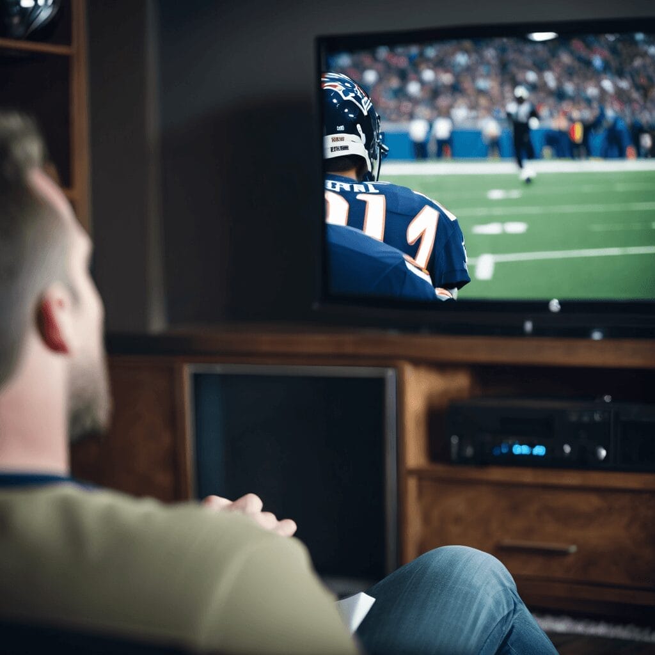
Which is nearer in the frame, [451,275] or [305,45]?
[451,275]

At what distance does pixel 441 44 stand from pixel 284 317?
1.09 meters

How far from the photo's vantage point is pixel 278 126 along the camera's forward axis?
304 cm

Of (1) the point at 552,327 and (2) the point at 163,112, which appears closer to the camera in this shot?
(1) the point at 552,327

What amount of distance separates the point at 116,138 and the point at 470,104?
118 centimetres

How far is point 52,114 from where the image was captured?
9.54ft

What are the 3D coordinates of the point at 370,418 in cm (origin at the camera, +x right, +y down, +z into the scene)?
(13, 27, 263)

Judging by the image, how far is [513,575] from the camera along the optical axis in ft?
7.97

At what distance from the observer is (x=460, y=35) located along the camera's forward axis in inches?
97.0

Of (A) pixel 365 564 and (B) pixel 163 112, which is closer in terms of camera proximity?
(A) pixel 365 564

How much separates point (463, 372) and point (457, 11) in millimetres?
1187

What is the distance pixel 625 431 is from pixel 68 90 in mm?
2021

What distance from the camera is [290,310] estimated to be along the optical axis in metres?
3.10

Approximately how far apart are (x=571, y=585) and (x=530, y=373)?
67 cm

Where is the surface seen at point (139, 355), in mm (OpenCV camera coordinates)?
(-582, 88, 2707)

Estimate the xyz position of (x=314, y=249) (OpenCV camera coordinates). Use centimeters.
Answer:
(-5, -27, 306)

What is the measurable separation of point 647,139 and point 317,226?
44.4 inches

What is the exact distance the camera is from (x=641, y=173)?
7.75 ft

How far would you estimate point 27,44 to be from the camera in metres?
2.66

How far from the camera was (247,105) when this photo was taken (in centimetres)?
306

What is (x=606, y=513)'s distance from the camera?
2.33 metres
